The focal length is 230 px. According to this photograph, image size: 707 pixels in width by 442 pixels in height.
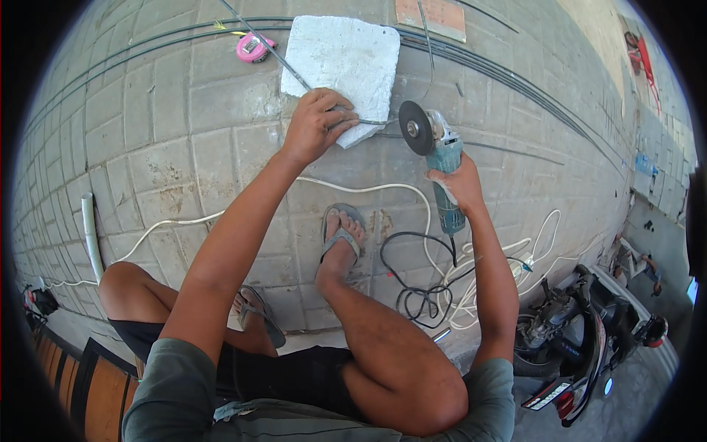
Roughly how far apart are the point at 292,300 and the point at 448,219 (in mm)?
483

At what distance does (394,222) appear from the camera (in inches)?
22.83

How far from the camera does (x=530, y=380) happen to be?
0.613 metres

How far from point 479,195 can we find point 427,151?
122 millimetres

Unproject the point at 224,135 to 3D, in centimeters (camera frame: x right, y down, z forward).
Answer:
(-28.6, -18.9, 39.1)

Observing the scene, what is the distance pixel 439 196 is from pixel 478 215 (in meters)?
0.086

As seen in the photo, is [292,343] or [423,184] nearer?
[423,184]

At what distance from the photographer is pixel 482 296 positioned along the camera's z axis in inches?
13.94

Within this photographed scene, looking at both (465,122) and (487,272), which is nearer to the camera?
(487,272)

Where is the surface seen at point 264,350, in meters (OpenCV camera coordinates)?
(-0.248, 0.325, 0.487)

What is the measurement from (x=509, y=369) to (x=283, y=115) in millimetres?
615

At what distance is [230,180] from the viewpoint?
43.6 cm

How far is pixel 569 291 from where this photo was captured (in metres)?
1.100

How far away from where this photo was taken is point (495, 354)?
27.7cm

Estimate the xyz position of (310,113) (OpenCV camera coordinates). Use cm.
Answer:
(-7.5, -17.2, 31.5)

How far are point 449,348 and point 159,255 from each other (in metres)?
1.400

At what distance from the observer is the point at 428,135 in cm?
32.2

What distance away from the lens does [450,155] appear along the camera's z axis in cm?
35.6

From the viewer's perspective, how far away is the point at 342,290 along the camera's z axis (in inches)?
18.14

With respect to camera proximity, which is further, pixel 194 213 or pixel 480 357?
pixel 194 213

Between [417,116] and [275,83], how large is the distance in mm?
291

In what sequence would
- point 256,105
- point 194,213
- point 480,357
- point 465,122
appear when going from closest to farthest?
1. point 480,357
2. point 256,105
3. point 194,213
4. point 465,122

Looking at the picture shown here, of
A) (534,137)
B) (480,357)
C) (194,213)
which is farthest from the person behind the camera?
(534,137)
